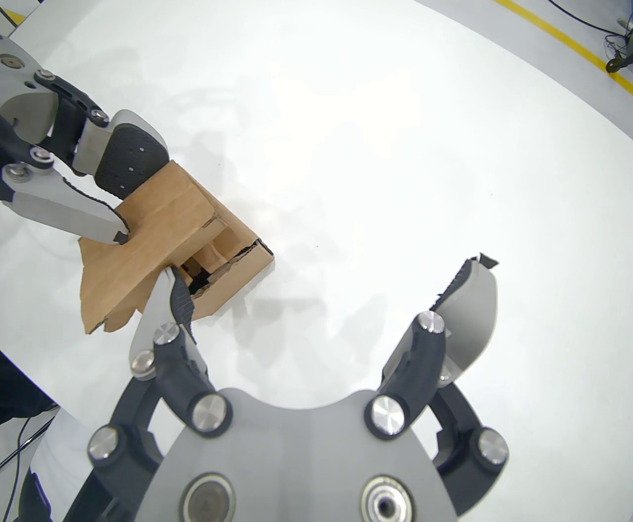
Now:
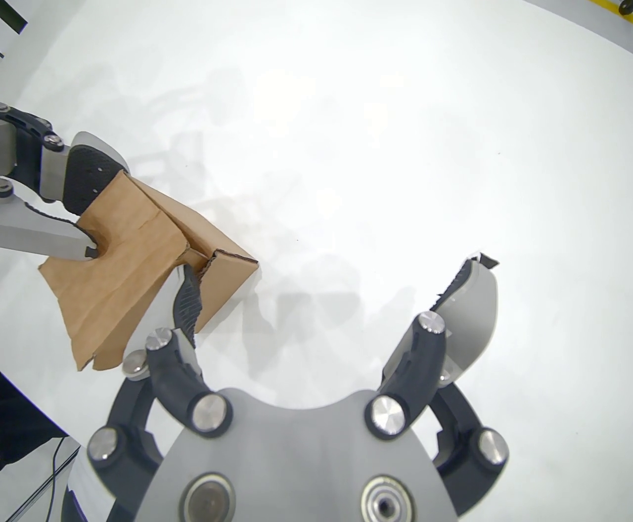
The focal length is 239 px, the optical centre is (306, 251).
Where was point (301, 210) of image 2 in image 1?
[313, 216]
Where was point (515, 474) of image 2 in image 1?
hidden
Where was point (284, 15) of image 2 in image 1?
[312, 36]
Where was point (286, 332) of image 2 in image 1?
[290, 322]
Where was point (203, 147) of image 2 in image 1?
[227, 146]
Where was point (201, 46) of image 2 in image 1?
[230, 50]
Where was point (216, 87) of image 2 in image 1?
[243, 92]
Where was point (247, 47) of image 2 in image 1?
[275, 60]
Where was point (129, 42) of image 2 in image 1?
[157, 32]
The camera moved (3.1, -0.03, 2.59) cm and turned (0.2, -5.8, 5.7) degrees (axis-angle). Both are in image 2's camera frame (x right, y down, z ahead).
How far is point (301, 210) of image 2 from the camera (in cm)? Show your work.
Match in image 1: (313, 216)
Lens distortion: small
With the camera's turn undone = (313, 216) rotated by (-0.2, 5.8, -5.7) degrees = (334, 215)
Shift in x = 334 − 301 = 33 px
Pixels from centre = 334 − 306 = 28 px
Depth = (focal length × move right − pixels from centre × move ahead) / shift = (239 × 3.1 − 28 × 2.59) / 33 = (740.9 − 72.52) / 33 = 668.38 / 33 = 20.3 cm
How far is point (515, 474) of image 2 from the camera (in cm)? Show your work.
Match in image 1: hidden, so can't triangulate
Depth ≈ 16.3 cm
